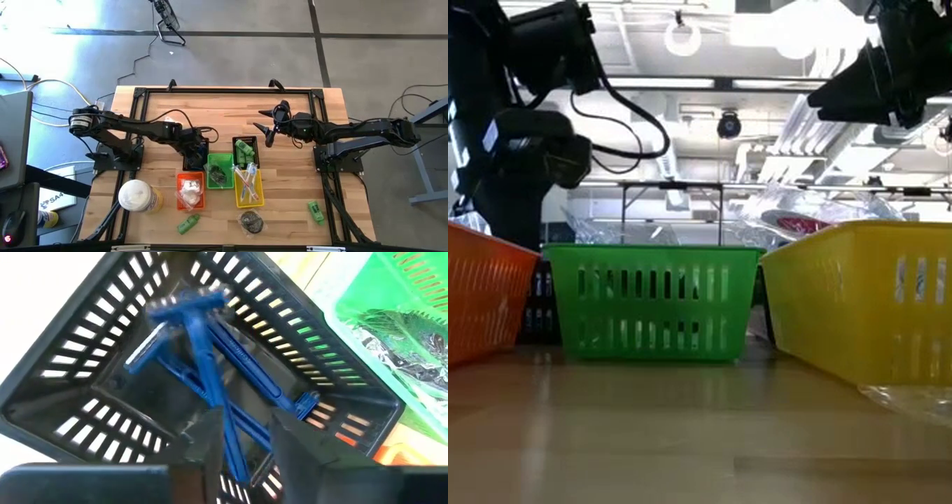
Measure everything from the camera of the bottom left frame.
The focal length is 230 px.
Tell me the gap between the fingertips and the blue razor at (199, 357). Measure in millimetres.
~38 millimetres
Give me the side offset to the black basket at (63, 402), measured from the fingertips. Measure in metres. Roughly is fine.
0.08 metres left
